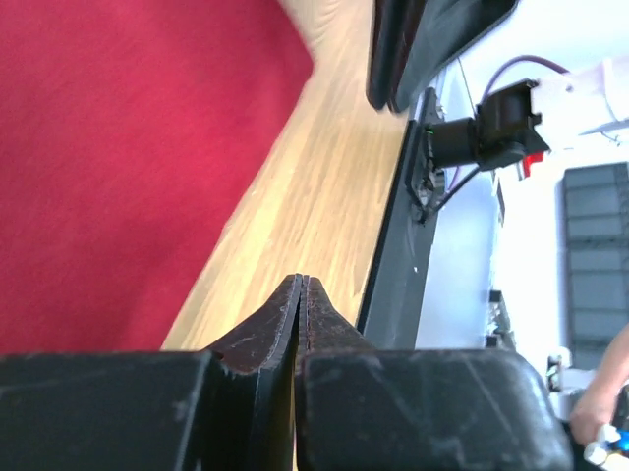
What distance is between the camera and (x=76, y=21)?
6.34 inches

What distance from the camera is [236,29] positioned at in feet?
0.794

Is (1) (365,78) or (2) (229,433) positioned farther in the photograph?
(1) (365,78)

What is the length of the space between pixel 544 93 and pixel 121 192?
441 millimetres

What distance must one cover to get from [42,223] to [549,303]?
2.859 metres

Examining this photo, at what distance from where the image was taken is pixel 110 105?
17.2 centimetres

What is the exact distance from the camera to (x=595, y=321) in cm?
231.9

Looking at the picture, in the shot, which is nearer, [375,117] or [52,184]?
[52,184]

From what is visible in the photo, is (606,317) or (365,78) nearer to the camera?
(365,78)

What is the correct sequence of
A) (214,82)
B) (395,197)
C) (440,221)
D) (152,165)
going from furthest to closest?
(440,221) → (395,197) → (214,82) → (152,165)

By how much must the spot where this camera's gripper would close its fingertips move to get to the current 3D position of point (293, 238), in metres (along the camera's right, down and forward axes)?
(-0.012, -0.018, 0.133)

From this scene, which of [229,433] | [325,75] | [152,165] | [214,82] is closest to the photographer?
[229,433]

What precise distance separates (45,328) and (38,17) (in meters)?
0.122

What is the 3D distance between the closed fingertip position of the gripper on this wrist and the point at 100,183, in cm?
10.0

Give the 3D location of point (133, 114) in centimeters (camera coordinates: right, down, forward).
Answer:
(-8.7, -6.0, 18.1)

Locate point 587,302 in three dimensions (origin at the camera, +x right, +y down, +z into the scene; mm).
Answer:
(1699, 389, 2394)

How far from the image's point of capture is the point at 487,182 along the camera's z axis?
0.941 m

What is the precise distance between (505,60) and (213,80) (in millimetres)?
700

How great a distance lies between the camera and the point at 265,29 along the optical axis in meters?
0.266

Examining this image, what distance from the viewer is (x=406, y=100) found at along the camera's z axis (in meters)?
0.177

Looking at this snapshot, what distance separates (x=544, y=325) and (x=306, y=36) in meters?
2.647

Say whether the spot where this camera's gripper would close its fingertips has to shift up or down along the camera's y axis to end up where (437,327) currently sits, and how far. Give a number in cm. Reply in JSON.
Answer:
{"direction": "down", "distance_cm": 10.8}

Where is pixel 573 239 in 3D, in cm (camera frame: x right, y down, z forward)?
(177.8, -0.8, 264.2)

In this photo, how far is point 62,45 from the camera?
15.6 cm

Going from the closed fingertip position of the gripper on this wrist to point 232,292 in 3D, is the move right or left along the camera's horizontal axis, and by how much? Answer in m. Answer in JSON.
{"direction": "left", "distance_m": 0.045}

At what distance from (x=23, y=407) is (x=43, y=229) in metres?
0.144

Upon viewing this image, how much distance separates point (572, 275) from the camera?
2516 mm
